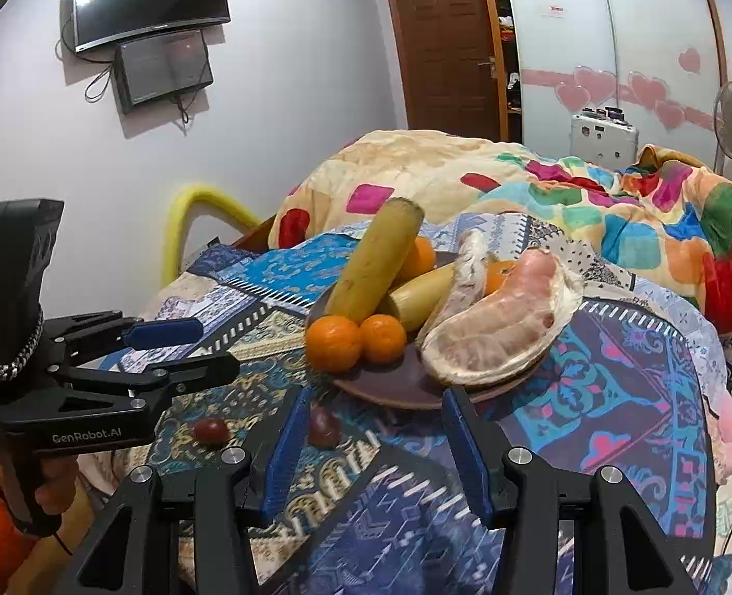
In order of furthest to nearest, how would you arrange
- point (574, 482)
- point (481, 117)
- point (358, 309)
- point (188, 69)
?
point (481, 117) > point (188, 69) > point (358, 309) > point (574, 482)

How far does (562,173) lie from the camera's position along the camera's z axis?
2.469 ft

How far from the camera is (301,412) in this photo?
0.103 meters

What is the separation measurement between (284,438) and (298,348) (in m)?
0.181

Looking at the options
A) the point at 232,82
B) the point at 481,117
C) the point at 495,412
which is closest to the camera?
the point at 495,412

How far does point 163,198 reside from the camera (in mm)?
1044

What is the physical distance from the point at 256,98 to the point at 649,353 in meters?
1.700

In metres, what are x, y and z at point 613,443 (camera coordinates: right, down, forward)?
(0.151, 0.086, 0.138)

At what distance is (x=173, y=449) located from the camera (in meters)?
0.183

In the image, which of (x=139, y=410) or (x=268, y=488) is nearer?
(x=268, y=488)

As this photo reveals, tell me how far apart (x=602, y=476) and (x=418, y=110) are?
2892 millimetres

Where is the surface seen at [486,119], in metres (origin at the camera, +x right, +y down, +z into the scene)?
(0.932, -1.418, 2.139)

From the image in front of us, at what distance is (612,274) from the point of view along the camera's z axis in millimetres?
301

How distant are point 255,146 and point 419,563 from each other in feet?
5.375

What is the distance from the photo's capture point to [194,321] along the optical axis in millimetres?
199

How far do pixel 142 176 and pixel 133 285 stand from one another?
41.6cm

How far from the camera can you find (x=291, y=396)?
107 millimetres

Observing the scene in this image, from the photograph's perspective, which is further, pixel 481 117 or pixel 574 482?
pixel 481 117

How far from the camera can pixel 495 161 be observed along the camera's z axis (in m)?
0.728

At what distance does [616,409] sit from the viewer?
15.6 cm

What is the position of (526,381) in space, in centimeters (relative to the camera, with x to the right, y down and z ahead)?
(10.8, 5.6, 19.3)

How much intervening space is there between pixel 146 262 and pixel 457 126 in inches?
94.27

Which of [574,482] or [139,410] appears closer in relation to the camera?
[574,482]
